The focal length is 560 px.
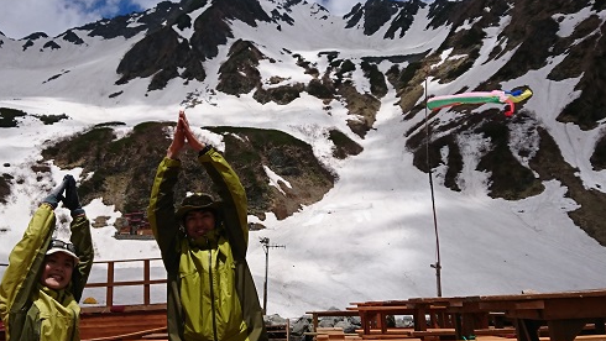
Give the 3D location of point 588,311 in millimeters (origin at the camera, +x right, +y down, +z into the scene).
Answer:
(1857, 929, 3915)

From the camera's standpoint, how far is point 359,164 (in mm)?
63748

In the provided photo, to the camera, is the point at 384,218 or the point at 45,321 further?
the point at 384,218

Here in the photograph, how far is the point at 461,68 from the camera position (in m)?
79.9

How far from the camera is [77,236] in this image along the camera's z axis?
3719mm

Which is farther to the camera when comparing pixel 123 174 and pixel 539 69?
pixel 539 69

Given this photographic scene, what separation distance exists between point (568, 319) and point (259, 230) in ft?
143

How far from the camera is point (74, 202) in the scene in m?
3.69

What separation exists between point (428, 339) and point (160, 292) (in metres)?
26.2

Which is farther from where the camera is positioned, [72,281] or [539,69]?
[539,69]

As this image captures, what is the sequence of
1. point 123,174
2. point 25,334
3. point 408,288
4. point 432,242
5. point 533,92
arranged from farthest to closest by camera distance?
point 533,92 > point 123,174 > point 432,242 > point 408,288 > point 25,334

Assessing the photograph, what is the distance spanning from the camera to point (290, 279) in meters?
33.3

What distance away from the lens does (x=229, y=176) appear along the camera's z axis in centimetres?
366

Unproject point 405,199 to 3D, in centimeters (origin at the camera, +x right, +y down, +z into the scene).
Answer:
(879, 253, 5022)

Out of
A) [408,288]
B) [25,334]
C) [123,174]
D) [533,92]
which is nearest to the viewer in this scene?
[25,334]

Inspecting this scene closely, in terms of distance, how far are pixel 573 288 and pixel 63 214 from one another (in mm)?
38821

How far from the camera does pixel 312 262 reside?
37135 millimetres

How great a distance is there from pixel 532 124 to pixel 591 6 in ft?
79.1

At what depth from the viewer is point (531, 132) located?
60579 mm

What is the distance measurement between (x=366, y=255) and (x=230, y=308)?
116ft

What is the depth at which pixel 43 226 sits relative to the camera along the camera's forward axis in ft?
11.0

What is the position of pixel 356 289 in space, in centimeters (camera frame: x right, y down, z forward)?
(297, 675, 3229)

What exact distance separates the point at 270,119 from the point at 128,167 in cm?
2462
